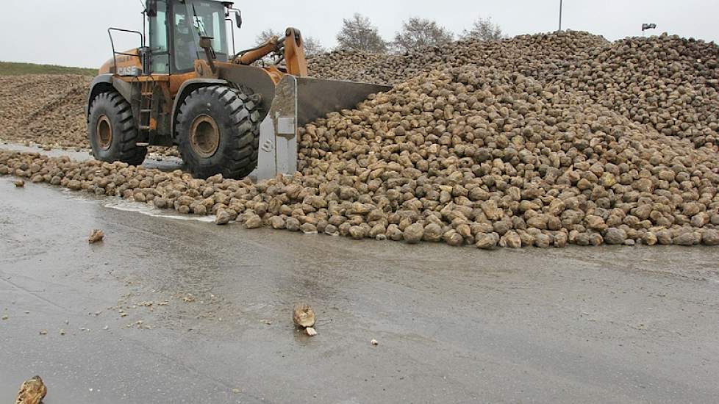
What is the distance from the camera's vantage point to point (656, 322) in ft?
10.6

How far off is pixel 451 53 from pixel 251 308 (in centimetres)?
1337

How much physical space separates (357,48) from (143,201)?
87.1ft

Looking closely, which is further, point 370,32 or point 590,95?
point 370,32

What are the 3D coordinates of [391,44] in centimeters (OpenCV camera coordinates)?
(172, -847, 3112)

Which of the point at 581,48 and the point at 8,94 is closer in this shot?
the point at 581,48

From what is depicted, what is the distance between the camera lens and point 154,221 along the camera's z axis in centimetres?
545

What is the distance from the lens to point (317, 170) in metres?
6.18

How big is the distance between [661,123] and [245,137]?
21.3ft

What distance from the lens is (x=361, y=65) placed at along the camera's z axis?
18.5 meters

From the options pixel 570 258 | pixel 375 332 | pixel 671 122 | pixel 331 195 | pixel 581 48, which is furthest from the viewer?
pixel 581 48

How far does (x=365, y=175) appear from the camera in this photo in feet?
18.3

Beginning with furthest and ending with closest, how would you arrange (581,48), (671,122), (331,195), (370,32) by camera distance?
(370,32) → (581,48) → (671,122) → (331,195)

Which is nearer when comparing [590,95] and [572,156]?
[572,156]

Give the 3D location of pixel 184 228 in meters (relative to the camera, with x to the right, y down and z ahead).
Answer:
(-1.56, 0.24, 5.16)

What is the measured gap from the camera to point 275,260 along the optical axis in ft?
13.9

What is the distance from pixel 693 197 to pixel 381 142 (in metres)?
3.11

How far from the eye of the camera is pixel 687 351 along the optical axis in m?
2.86

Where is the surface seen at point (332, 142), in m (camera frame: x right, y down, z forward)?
(-0.30, -0.67, 6.54)

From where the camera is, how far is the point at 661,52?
11.8 m

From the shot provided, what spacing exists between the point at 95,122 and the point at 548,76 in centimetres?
890

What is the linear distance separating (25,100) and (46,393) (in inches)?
989

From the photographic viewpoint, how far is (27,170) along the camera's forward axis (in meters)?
8.00
